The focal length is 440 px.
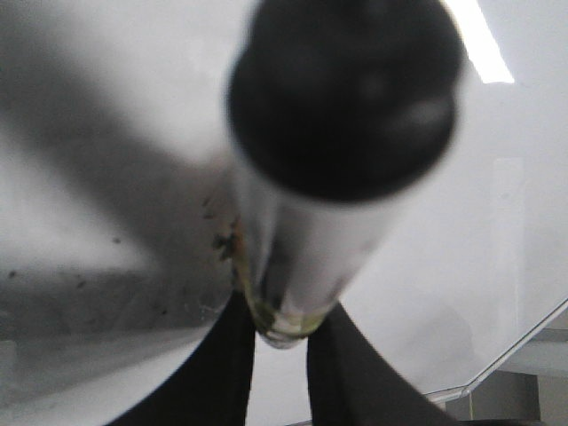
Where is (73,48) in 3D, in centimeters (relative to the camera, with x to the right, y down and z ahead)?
(-2.8, -1.9, 5.8)

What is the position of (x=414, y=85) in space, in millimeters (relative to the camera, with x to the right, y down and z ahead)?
(29, -24, 97)

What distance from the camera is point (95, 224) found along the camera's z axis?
0.08 meters

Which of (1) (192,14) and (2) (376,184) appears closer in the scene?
(1) (192,14)

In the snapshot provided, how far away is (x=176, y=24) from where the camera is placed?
0.06 metres

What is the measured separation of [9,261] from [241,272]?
49 mm

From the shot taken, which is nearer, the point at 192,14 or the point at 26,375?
the point at 192,14

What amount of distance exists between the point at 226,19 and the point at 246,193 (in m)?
0.04

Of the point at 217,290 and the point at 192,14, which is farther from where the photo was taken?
the point at 217,290

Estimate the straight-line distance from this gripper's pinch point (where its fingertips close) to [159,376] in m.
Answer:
0.04

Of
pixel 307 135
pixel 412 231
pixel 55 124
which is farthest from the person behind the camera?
pixel 412 231

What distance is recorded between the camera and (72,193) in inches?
2.83

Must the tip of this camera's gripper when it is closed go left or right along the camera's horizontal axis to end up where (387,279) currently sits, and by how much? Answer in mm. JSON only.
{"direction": "right", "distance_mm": 38}

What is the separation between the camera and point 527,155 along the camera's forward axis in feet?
0.50

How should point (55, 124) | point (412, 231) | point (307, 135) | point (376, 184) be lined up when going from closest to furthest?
point (55, 124)
point (307, 135)
point (376, 184)
point (412, 231)

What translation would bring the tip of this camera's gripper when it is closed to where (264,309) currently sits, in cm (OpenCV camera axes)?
(-0.4, -0.6, -1.3)

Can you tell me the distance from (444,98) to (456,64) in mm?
20

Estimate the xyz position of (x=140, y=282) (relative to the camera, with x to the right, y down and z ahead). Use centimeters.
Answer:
(-3.0, 1.8, 9.2)

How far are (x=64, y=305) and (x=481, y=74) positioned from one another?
10.4 centimetres

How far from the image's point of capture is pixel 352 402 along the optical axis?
6.7 cm

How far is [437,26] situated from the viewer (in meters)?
0.09

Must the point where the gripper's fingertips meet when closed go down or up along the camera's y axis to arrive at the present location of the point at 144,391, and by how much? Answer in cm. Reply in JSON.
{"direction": "down", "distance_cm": 2.1}

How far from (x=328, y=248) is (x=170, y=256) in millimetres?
43

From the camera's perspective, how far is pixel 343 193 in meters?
0.11

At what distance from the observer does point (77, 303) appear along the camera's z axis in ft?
0.28

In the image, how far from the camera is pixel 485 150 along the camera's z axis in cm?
14.2

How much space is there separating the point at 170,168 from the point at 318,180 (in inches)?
1.36
